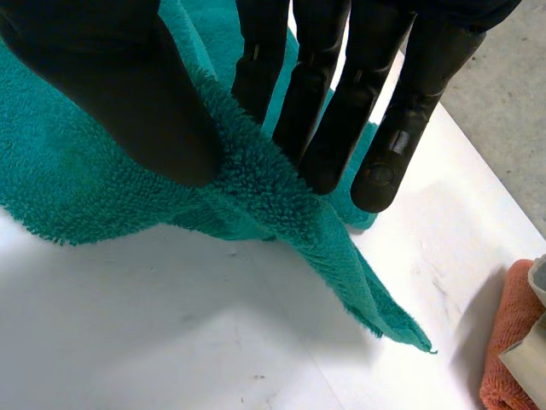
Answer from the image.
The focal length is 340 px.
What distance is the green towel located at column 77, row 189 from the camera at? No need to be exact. ~14 cm.
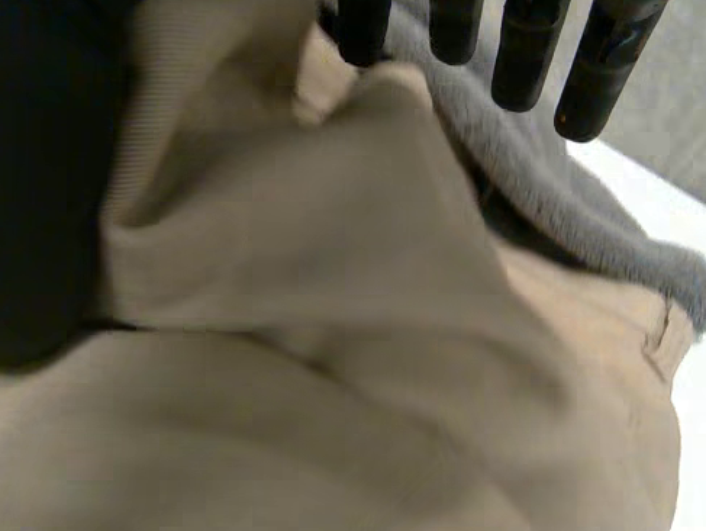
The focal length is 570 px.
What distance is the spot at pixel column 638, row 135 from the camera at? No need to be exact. ~62 cm.
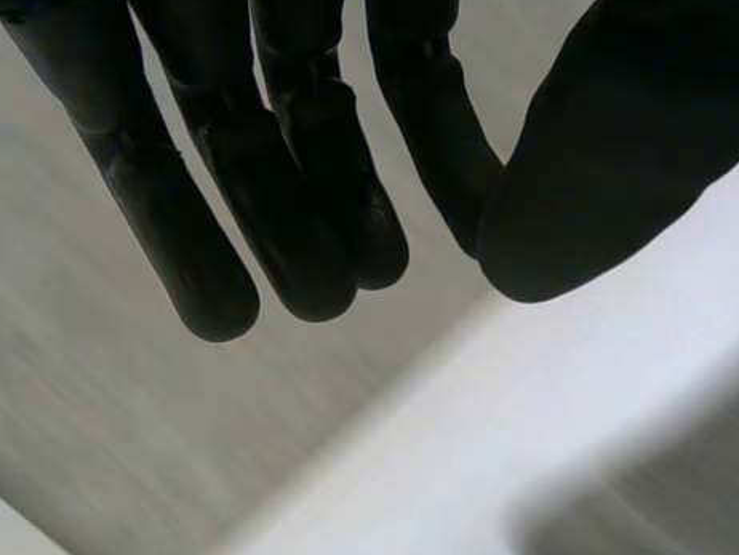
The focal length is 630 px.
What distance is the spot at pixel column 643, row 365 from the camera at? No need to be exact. ~35 cm.
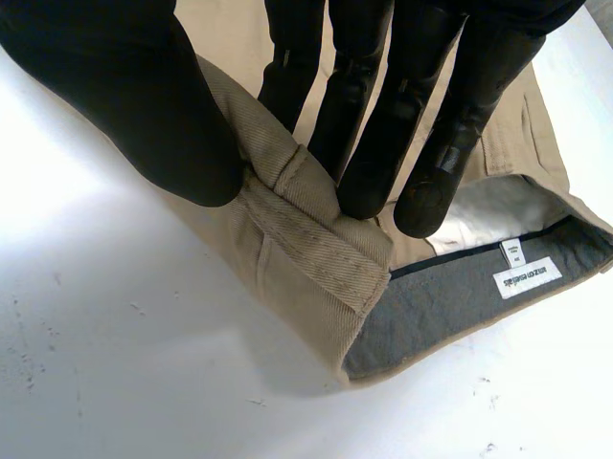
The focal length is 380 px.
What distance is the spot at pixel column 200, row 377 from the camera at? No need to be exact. ~16 cm.
